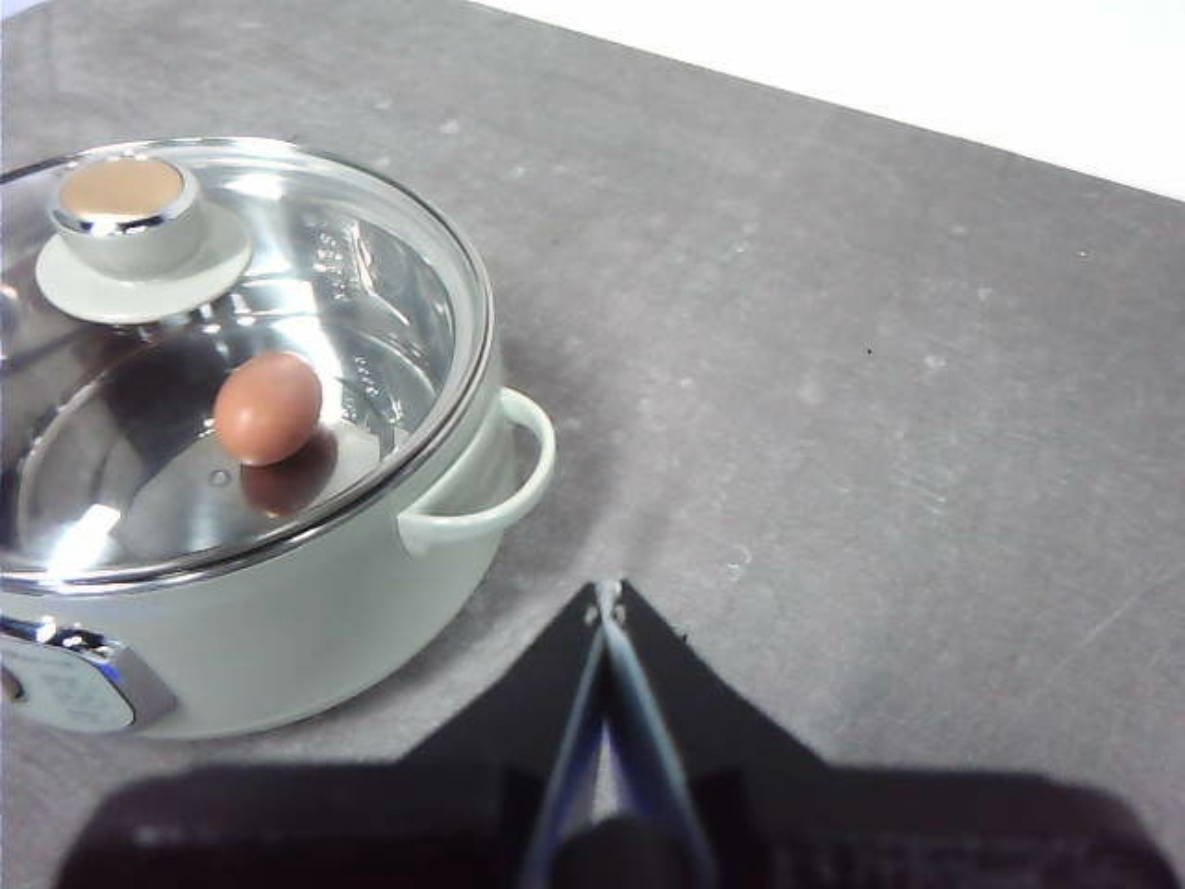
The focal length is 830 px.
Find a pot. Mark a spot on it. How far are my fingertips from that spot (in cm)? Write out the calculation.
Where the fingertips would meet: at (606, 603), depth ≈ 13.4 cm
Pot: at (280, 632), depth ≈ 29.0 cm
Forward = object depth - fingertip depth = 29.0 - 13.4 = 15.6 cm
Right of the fingertips ≈ -11.3 cm
Down from the fingertips ≈ 4.0 cm
Straight-line distance = √(forward² + right² + down²) = √(15.6² + (-11.3)² + 4.0²) = 19.7 cm
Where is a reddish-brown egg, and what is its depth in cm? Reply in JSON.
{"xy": [269, 410], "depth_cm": 36.5}
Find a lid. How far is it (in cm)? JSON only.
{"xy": [243, 354], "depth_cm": 41.1}
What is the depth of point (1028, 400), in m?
0.51
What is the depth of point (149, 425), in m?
0.41
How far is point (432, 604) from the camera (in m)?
0.34
